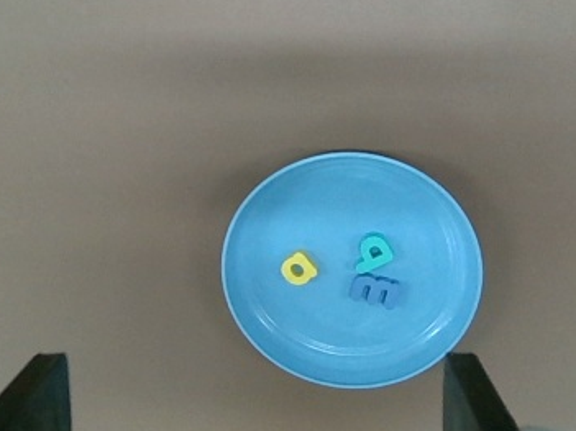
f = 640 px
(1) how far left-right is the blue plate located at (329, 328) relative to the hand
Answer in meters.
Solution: 0.034 meters to the right
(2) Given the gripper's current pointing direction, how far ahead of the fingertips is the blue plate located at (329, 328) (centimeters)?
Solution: 33.7 centimeters
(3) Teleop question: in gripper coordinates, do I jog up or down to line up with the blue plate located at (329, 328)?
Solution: down
